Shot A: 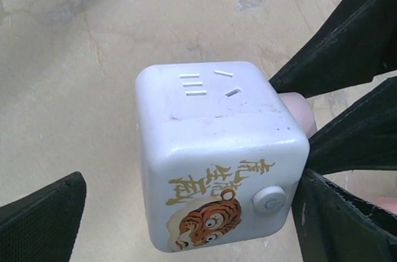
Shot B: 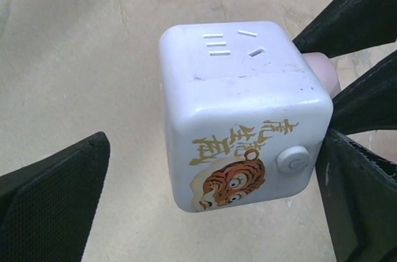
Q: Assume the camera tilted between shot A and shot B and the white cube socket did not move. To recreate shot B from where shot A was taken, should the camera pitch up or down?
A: Down.
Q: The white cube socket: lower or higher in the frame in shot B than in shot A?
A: Higher.
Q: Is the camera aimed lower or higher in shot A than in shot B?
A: Higher.
